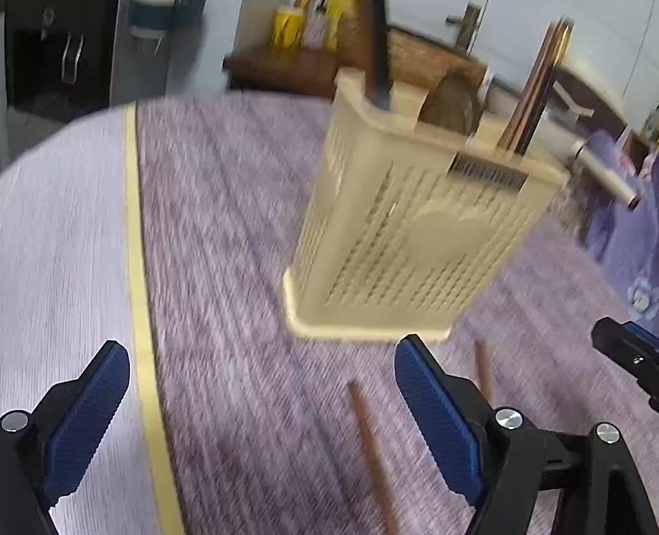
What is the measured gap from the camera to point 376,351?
266 mm

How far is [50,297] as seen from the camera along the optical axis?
203 mm

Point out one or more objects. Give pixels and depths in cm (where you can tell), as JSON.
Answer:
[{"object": "cream plastic utensil holder", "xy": [410, 229], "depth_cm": 20.2}, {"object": "spoon", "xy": [449, 101], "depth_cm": 19.4}, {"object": "purple-clothed round table", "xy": [234, 204], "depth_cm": 33.5}, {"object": "water dispenser", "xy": [70, 23]}]

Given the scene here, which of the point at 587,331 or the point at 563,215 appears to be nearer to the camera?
the point at 587,331

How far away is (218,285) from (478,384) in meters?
0.209

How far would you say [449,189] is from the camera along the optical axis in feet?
0.615

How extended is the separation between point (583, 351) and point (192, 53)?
37.48 inches

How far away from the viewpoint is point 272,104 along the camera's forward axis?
1.772 ft

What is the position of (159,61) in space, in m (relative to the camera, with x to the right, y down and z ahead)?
(-0.382, -0.481, 0.744)

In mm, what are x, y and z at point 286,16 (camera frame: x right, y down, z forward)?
(-91, -679, 887)

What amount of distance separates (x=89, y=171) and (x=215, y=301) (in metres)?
0.189

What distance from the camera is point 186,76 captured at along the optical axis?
32.18 inches

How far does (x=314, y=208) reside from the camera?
23.2cm

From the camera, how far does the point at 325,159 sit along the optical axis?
217 mm

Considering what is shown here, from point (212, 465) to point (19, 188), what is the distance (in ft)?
0.936

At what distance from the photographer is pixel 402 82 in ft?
2.454

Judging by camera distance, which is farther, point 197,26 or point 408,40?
point 197,26
